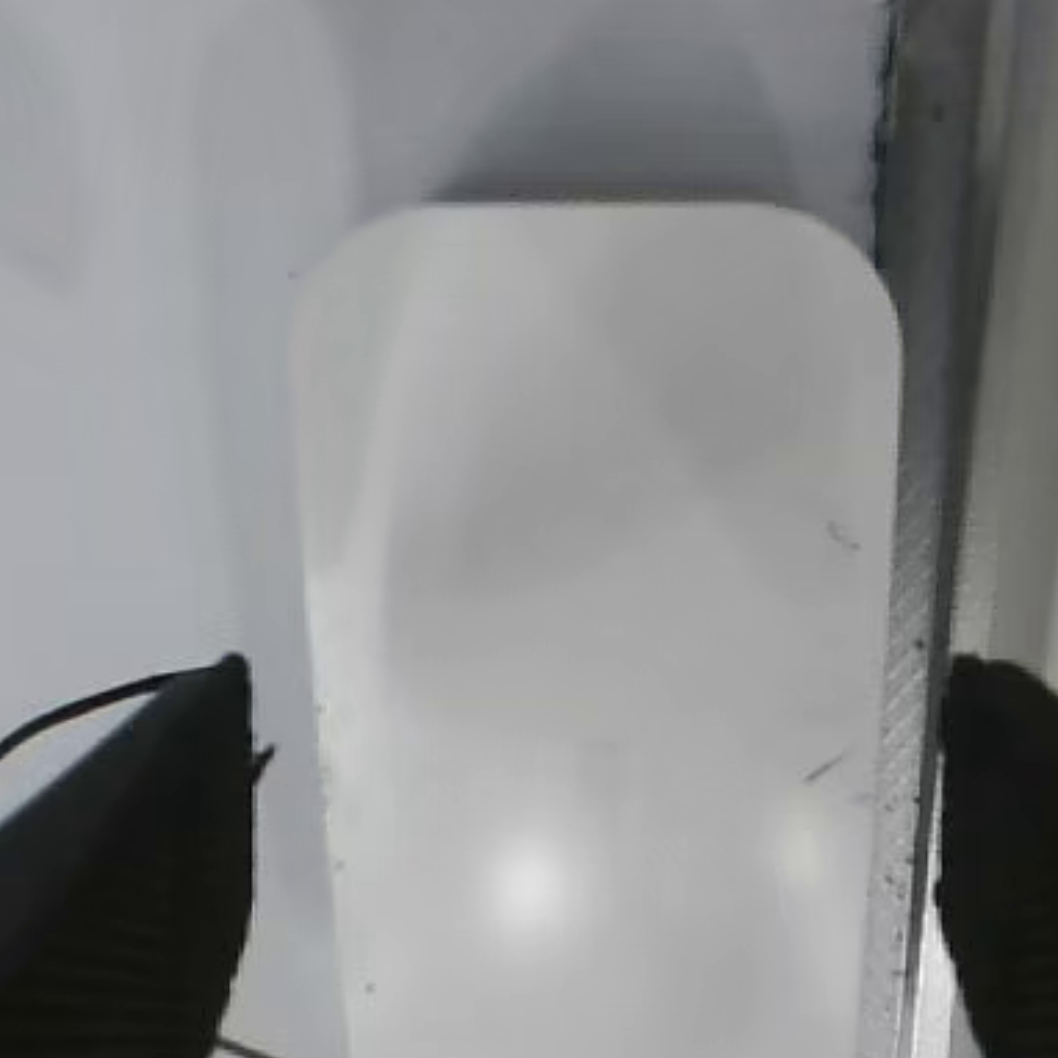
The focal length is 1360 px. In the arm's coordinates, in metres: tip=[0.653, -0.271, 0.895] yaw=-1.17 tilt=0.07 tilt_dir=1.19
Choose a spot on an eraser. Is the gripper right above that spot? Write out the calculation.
Eraser: pixel (599, 774)
Where the gripper would land: (597, 624)
Error right in the picture: about 0.001 m
Error up in the picture: about -0.019 m
Picture right, in the arm's axes = (cos(yaw), sin(yaw)) = (cos(-1.17), sin(-1.17)) = (0.390, -0.921)
Picture up, in the arm's axes = (-sin(yaw), cos(yaw)) = (0.921, 0.390)
Move = error right * picture right + error up * picture up = 0.001 * (0.390, -0.921) + (-0.019) * (0.921, 0.390) = (-0.017, -0.008) m
Target = tip + move = (0.653, -0.271) + (-0.017, -0.008) = (0.636, -0.279) m
Length of the move = sqrt((-0.017)^2 + (-0.008)^2) = 0.019 m
Lined up (within 0.02 m)? 0.019 < 0.02, so yes
